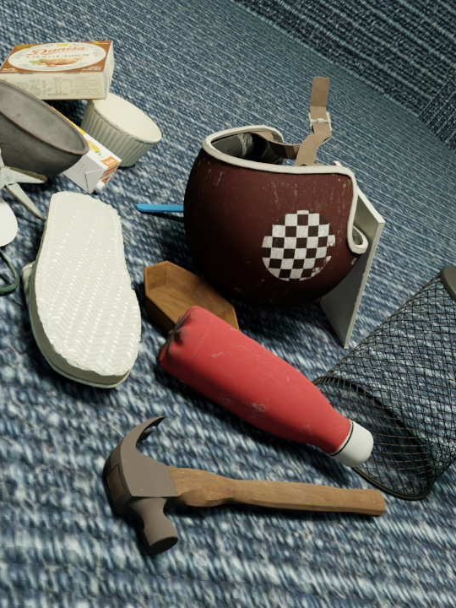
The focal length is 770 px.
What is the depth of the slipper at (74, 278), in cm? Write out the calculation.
Edge pixels: (62, 191), (101, 388)
Actual size parallel to the image plane ≈ 19.6 cm
Size in the image = sqrt((101 - 62)^2 + (388 - 191)^2) = 201 px
Depth = focal length * actual size / size in the image = 770 * 19.6 / 201 = 75.1 cm
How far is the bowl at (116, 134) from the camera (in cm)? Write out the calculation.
Edge pixels: (89, 101), (143, 155)
Actual size parallel to the image plane ≈ 10.9 cm
Size in the image = sqrt((143 - 89)^2 + (155 - 101)^2) = 76 px
Depth = focal length * actual size / size in the image = 770 * 10.9 / 76 = 110.4 cm
